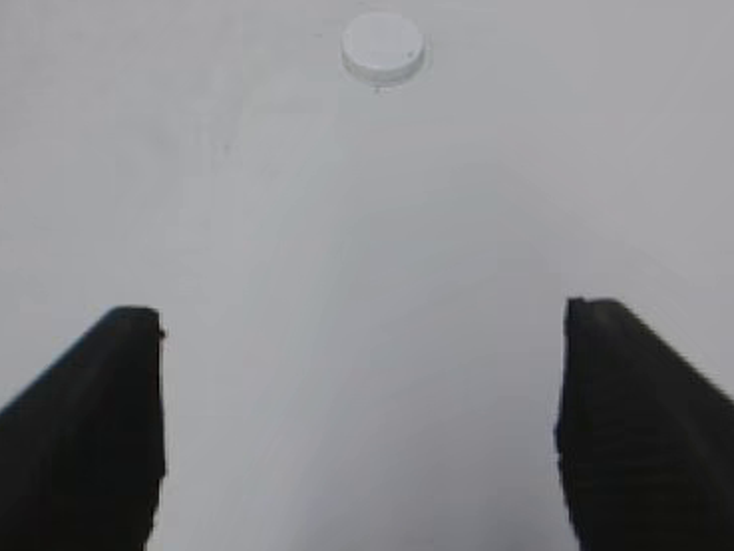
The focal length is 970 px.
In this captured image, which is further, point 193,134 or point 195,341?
point 193,134

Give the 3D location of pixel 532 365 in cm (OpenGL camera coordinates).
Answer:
(6.3, -3.4, -37.8)

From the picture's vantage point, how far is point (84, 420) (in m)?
0.093

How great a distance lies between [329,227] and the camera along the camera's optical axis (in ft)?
1.337

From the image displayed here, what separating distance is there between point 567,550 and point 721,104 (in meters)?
0.220

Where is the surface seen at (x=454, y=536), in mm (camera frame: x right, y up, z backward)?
(30, -88, -345)

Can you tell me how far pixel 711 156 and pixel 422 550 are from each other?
21.5cm

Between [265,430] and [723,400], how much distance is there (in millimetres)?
280

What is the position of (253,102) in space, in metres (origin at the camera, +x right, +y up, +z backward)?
(-0.052, 0.079, -0.441)

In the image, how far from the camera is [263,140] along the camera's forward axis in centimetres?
43.1

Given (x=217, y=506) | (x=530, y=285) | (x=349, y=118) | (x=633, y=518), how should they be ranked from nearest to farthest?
(x=633, y=518)
(x=217, y=506)
(x=530, y=285)
(x=349, y=118)

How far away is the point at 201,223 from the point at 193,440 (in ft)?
0.307

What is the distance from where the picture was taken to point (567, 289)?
0.395m

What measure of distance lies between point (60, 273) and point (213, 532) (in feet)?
0.404

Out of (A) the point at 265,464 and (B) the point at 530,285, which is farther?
(B) the point at 530,285

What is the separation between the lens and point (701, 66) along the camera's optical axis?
45.7 cm

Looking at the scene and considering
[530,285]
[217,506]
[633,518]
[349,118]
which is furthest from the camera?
[349,118]

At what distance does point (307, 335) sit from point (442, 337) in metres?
0.052

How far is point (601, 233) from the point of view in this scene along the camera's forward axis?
1.338 ft

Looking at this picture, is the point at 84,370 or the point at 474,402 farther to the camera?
the point at 474,402

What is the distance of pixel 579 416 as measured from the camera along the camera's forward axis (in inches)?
4.48

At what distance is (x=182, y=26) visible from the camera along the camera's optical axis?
1.526 feet

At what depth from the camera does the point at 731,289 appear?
1.297 ft
